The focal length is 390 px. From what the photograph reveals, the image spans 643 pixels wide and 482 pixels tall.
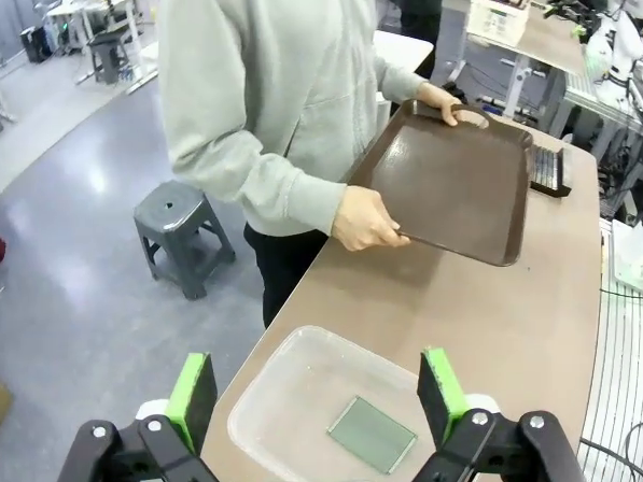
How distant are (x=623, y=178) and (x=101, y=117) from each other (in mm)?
3727

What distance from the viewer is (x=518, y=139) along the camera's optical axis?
2.307 ft

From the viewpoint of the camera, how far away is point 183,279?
1614 mm

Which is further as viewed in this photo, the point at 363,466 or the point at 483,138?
the point at 483,138

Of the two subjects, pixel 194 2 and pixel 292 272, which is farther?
pixel 292 272

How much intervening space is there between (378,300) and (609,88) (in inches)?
71.57

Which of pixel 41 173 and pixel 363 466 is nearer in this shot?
pixel 363 466

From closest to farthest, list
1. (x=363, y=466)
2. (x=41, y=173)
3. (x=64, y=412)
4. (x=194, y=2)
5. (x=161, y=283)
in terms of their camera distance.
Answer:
(x=194, y=2)
(x=363, y=466)
(x=64, y=412)
(x=161, y=283)
(x=41, y=173)

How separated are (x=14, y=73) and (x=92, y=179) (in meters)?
3.681

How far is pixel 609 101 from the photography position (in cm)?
150.3

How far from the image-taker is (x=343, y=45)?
55.8 centimetres

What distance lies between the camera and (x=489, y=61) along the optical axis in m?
3.308

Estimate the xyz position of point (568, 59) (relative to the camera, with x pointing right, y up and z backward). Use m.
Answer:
(1.221, 0.893, -1.496)

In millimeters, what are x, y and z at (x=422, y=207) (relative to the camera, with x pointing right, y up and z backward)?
(167, 56, -623)

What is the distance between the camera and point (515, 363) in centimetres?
60.8

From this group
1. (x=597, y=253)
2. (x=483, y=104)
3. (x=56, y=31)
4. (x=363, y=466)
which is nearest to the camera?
(x=363, y=466)

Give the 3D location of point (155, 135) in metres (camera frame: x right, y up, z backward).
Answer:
(-1.170, 0.749, -2.507)

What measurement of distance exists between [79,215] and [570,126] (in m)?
3.127

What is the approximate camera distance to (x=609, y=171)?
6.026 feet

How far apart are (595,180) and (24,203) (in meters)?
3.081

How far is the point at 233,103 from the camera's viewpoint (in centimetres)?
50.0

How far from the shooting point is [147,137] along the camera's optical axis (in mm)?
2495

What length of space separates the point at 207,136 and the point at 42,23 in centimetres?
633.6
